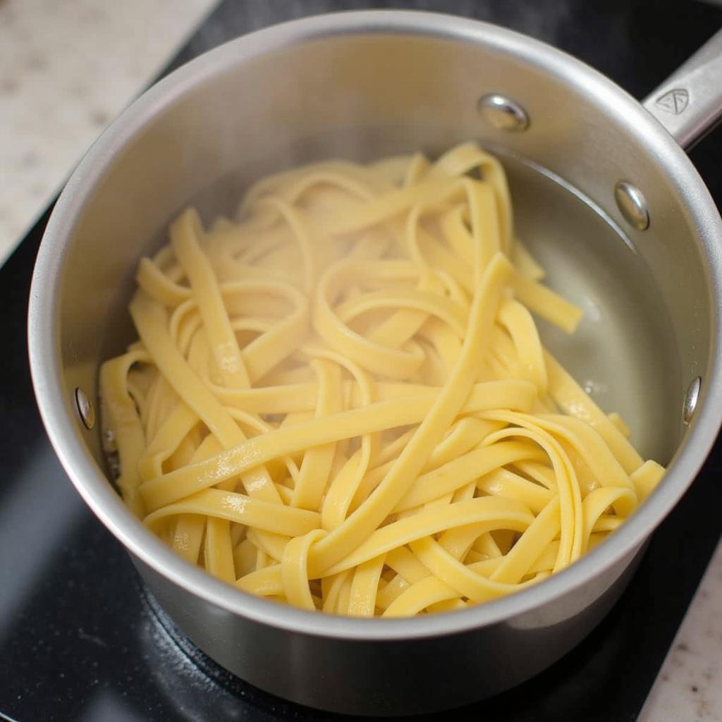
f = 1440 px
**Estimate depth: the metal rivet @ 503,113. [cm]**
Roughly 38 cm from the viewpoint.

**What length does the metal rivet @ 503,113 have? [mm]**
Around 15 mm long.

